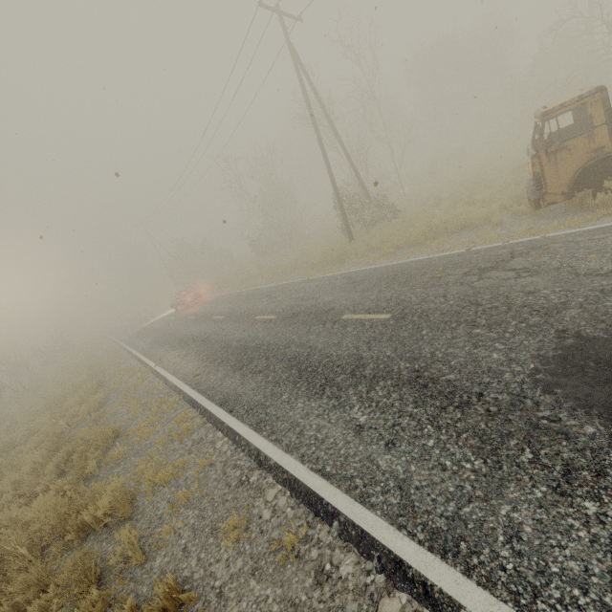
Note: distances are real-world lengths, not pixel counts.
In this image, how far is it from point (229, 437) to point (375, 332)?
348 centimetres

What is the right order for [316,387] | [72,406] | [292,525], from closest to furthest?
1. [292,525]
2. [316,387]
3. [72,406]

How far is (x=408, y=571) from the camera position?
8.45ft

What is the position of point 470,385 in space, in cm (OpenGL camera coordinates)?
(209, -101, -388)

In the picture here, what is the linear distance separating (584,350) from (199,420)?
6838mm

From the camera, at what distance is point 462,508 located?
9.02 ft

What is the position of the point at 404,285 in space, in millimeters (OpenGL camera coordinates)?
(2548, 529, -7879)

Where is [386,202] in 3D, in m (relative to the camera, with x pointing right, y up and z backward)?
(4.65, 5.97, -17.59)

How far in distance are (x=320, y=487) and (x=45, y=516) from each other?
18.5 feet

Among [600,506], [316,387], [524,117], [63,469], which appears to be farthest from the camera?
[524,117]

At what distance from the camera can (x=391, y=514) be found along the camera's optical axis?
3.01 meters

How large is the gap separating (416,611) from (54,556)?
585 cm

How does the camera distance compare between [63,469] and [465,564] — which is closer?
[465,564]

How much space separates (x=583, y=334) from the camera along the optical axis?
148 inches

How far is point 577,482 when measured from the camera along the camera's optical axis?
2.50m

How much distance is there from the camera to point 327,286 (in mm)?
11344

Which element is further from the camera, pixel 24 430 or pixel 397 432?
pixel 24 430

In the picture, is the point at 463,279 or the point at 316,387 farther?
the point at 463,279

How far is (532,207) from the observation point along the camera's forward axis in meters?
8.74

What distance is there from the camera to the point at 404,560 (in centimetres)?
264
